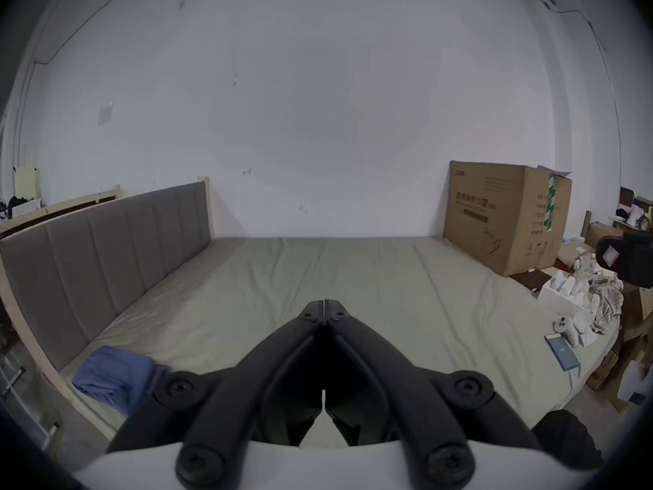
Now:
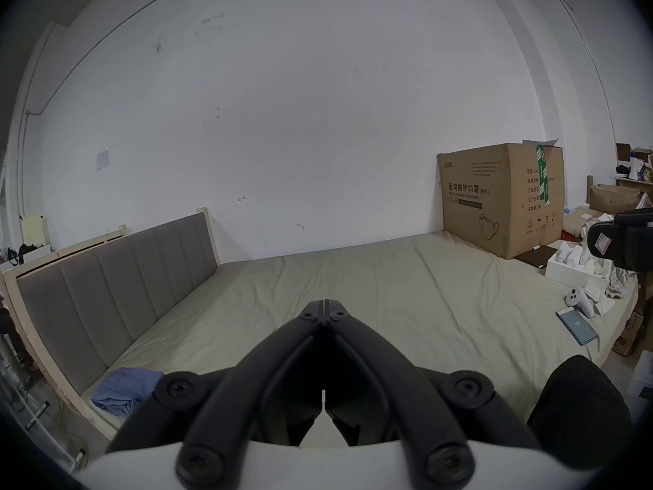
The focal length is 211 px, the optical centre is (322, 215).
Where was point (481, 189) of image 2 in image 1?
[489, 204]
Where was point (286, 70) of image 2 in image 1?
[313, 48]
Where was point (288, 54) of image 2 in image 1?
[317, 33]
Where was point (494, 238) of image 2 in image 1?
[494, 254]
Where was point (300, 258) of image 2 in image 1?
[298, 242]
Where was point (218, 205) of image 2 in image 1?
[221, 176]
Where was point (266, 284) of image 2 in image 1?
[263, 266]
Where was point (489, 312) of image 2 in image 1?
[485, 325]
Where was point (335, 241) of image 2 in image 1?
[335, 230]
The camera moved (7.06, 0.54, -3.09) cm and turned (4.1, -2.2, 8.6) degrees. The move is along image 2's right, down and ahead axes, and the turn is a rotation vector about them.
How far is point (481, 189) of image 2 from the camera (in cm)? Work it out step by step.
In image 1: (489, 204)
Lens distortion: too large to triangulate
Depth by eye ~ 83.5 cm
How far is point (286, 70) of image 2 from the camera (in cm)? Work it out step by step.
In image 1: (313, 48)
Lens distortion: too large to triangulate
Depth by eye ~ 110.4 cm
